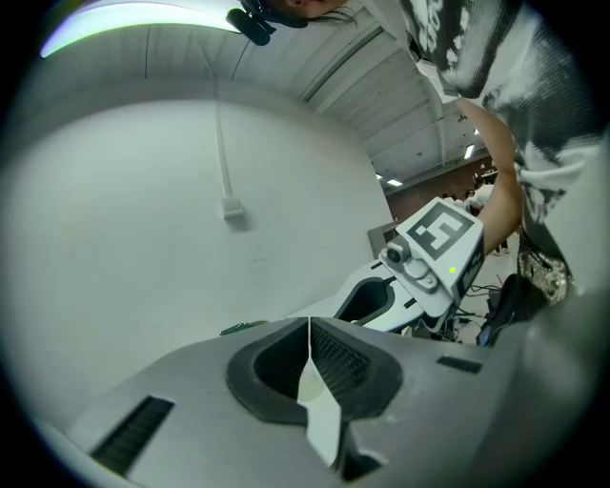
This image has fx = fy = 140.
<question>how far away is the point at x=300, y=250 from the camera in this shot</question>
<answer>It's 817 millimetres away.</answer>
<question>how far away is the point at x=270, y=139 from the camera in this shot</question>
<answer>It's 835 millimetres away.</answer>
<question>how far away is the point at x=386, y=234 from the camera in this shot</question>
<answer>It's 1234 millimetres away.</answer>
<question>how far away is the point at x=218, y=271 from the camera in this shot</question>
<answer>It's 554 millimetres away.</answer>
